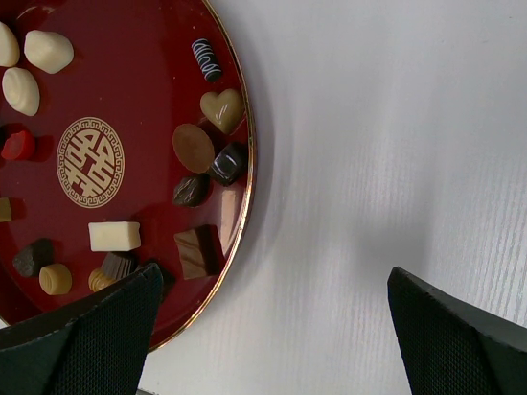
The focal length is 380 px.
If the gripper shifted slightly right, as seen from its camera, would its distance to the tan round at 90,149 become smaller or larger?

Larger.

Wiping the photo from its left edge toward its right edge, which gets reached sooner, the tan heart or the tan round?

The tan round.

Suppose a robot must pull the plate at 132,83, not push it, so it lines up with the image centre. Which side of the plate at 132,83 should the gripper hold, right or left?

Right.

